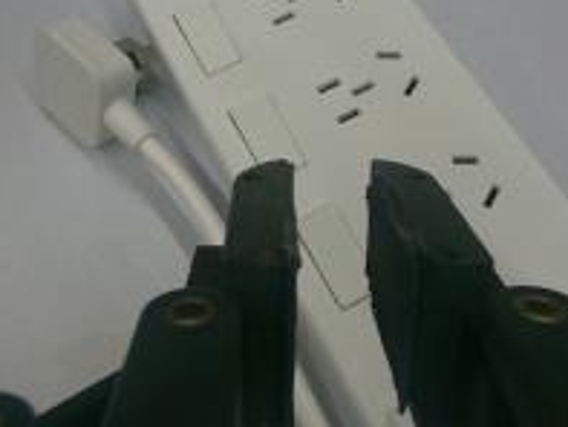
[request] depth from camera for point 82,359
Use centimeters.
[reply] 20.0 cm from the camera.
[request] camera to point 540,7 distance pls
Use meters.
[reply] The depth is 0.237 m.
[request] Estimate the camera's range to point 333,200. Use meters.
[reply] Depth: 0.188 m.
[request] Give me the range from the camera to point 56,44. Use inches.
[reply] Point 56,44 sits about 7.8 in away.
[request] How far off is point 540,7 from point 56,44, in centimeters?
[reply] I get 17.8 cm.
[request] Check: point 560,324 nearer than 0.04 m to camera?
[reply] No
